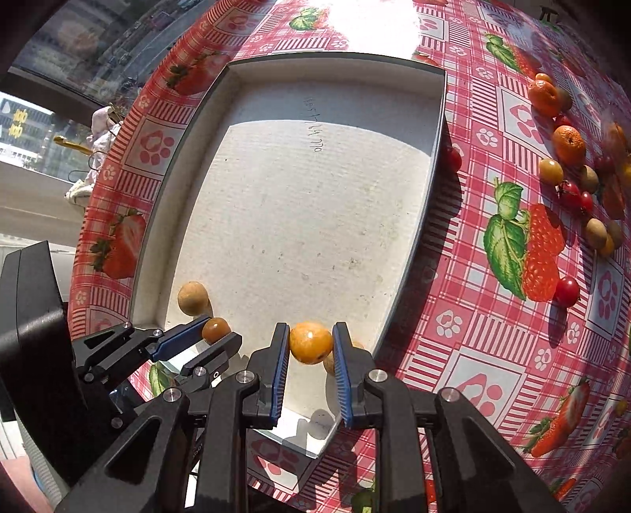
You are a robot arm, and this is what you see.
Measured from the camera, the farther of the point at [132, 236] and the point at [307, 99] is the point at [132, 236].
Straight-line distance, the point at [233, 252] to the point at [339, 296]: 9 cm.
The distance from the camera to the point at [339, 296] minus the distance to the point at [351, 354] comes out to 6 cm.
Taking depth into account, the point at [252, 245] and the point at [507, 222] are 19 cm apart.
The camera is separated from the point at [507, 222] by 13 cm.
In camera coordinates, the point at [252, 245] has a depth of 18 cm.
